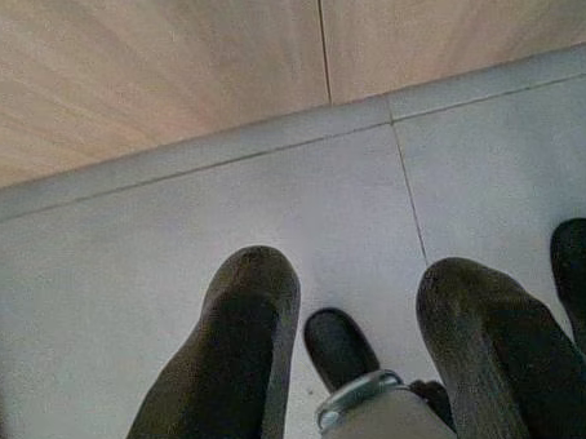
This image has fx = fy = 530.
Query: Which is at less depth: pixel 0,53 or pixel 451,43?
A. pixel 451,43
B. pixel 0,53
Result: B
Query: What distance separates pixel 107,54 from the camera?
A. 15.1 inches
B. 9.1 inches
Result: A
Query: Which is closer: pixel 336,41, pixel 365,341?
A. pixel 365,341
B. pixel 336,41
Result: B
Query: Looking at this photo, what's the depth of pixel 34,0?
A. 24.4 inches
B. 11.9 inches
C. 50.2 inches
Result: B
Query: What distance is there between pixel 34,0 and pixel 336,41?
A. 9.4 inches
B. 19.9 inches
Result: A
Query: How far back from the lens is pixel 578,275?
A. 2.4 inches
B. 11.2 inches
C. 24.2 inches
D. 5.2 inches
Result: C
